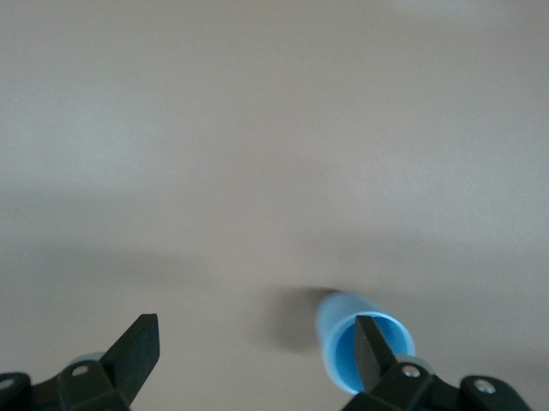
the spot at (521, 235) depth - 391 millimetres
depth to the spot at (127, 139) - 359 millimetres
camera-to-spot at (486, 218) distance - 388 millimetres
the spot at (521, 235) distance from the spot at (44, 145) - 550 millimetres
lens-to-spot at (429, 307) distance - 388 millimetres
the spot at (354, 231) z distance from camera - 379 millimetres
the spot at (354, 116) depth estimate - 373 millimetres
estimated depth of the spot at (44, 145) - 354 millimetres
